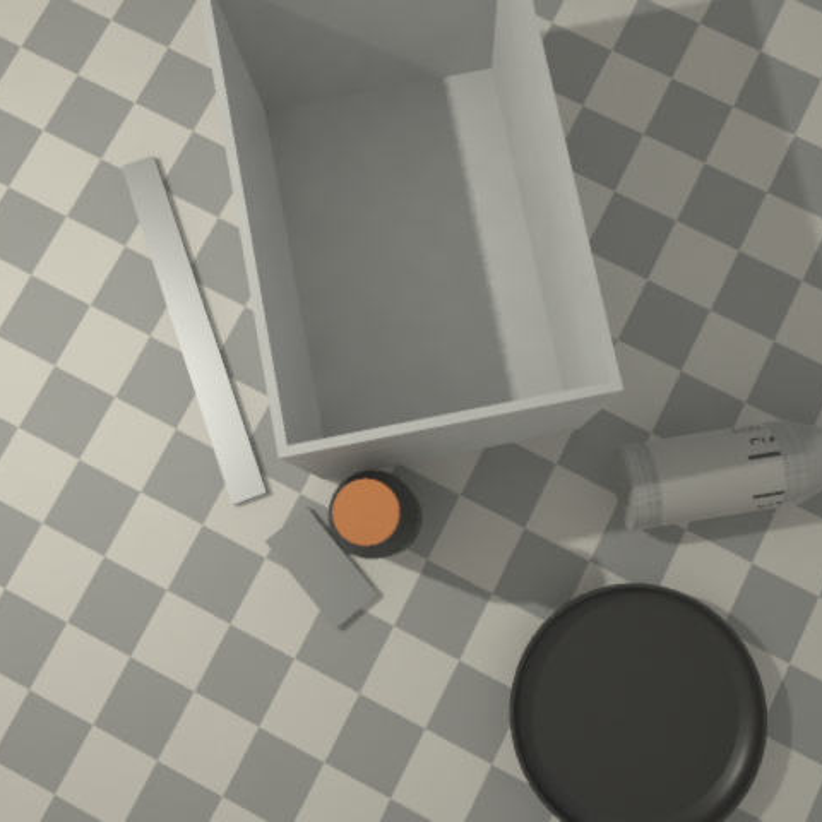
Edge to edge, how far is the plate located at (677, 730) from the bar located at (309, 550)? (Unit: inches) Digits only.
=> 3.5
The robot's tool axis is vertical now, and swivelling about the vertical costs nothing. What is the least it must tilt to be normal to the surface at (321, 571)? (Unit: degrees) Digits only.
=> 0
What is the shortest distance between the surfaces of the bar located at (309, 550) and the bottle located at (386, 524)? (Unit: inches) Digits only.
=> 0.3
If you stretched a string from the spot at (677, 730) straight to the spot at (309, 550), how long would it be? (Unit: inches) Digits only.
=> 9.0
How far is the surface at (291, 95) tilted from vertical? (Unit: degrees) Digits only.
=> 0
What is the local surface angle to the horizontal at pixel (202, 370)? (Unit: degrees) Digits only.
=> 0
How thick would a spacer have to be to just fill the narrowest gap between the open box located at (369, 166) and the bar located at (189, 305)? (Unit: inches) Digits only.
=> 1.3
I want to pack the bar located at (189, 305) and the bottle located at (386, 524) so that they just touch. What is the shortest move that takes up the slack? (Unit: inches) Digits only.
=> 1.9
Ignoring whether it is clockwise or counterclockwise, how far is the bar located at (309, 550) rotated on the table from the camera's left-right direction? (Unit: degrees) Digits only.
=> 50
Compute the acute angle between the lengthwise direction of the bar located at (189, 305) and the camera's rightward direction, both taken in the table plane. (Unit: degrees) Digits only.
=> 70
